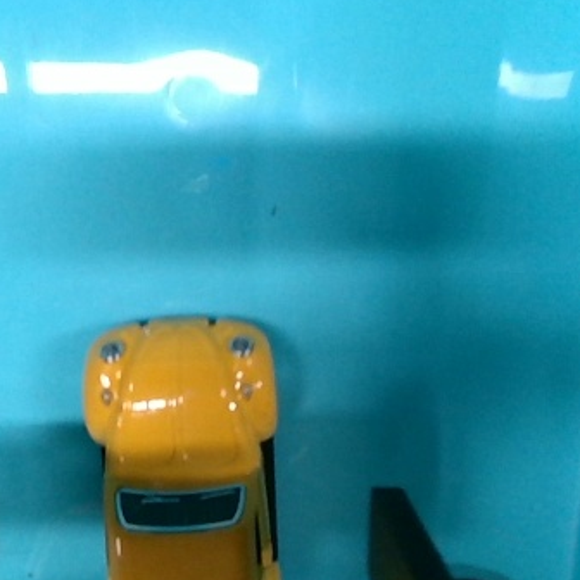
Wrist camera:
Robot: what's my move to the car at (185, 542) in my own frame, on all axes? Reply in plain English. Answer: That's 1 millimetre right, 1 millimetre down and 6 millimetres back.
